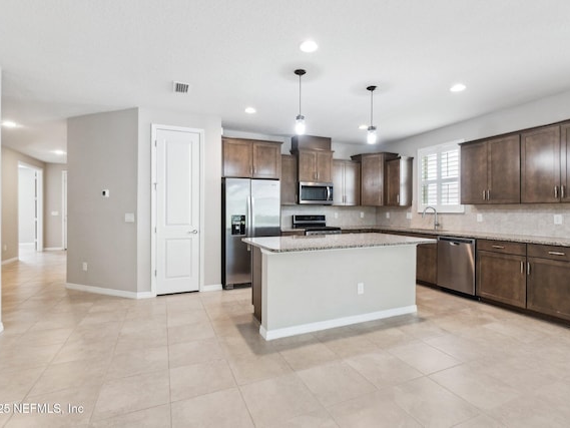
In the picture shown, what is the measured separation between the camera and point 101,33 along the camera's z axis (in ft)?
8.31

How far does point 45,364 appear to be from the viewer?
253 cm

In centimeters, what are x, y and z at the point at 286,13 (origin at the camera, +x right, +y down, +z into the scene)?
(1, -144, 223)

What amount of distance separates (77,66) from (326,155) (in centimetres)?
401

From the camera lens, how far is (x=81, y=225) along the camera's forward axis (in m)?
4.76

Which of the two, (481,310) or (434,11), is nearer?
(434,11)

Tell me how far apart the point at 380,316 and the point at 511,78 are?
9.69ft

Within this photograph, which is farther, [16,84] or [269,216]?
[269,216]

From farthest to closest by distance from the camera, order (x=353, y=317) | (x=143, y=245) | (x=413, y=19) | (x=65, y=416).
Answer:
(x=143, y=245), (x=353, y=317), (x=413, y=19), (x=65, y=416)

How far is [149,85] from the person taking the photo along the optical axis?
360cm

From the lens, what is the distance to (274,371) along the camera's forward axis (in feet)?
7.83

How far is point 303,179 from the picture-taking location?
576 centimetres

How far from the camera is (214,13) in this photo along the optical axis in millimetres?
2250

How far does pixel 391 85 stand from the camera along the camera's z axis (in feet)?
11.5

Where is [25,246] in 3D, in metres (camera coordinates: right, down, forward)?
(-8.11, 1.00, 9.95)

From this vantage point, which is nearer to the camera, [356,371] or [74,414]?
[74,414]

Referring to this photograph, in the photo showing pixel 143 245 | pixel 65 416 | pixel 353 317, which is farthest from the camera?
pixel 143 245

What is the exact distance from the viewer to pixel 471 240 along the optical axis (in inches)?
163

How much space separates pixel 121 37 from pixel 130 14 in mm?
375

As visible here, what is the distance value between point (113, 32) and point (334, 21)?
1744 mm

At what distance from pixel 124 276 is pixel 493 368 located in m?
4.46

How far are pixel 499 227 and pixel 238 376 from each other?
4.16m

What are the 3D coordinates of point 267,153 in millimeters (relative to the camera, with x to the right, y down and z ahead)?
(-286, -1029, 5327)
